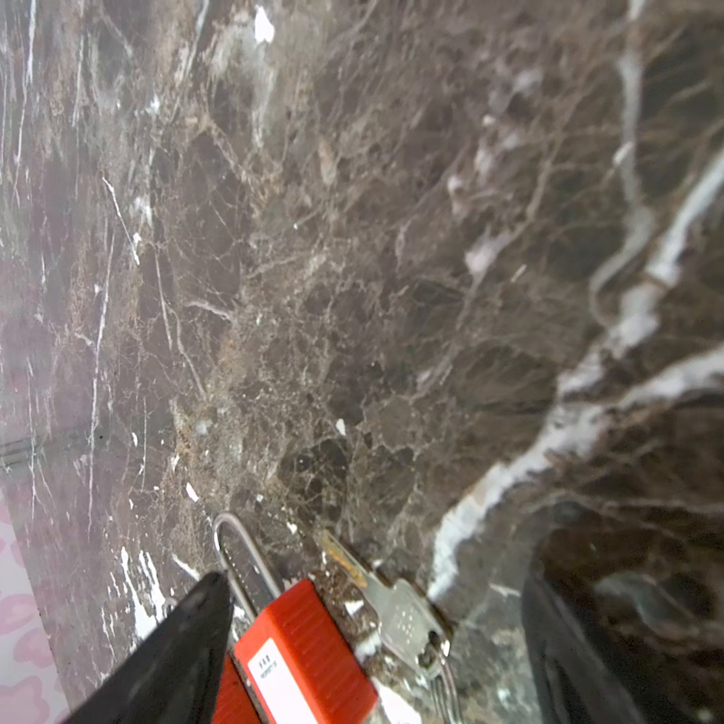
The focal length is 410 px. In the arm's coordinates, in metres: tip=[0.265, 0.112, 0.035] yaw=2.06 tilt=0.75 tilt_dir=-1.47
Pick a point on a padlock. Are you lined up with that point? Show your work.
Padlock: pixel (307, 677)
Spot straight below the gripper: (432, 539)
Error right in the image ≈ -0.034 m
Error up in the image ≈ -0.052 m
Image right, in the arm's axes = (cos(yaw), sin(yaw)) = (cos(2.06), sin(2.06)) = (-0.470, 0.883)
Image up, in the arm's axes = (-sin(yaw), cos(yaw)) = (-0.883, -0.470)
Move = error right * image right + error up * image up = -0.034 * (-0.470, 0.883) + (-0.052) * (-0.883, -0.470) = (0.062, -0.006) m
Goal = tip + move = (0.265, 0.112) + (0.062, -0.006) = (0.327, 0.106) m
Length of the move = sqrt(0.062^2 + (-0.006)^2) = 0.062 m
Lined up (within 0.02 m)? 0.062 >= 0.02, so no
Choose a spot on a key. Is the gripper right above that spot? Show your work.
Key: pixel (411, 631)
Spot straight below the gripper: (432, 539)
Error right in the image ≈ -0.007 m
Error up in the image ≈ -0.032 m
Image right, in the arm's axes = (cos(yaw), sin(yaw)) = (cos(2.06), sin(2.06)) = (-0.470, 0.883)
Image up, in the arm's axes = (-sin(yaw), cos(yaw)) = (-0.883, -0.470)
Move = error right * image right + error up * image up = -0.007 * (-0.470, 0.883) + (-0.032) * (-0.883, -0.470) = (0.032, 0.009) m
Goal = tip + move = (0.265, 0.112) + (0.032, 0.009) = (0.297, 0.121) m
Length of the move = sqrt(0.032^2 + 0.009^2) = 0.033 m
Lined up (within 0.02 m)? 0.033 >= 0.02, so no
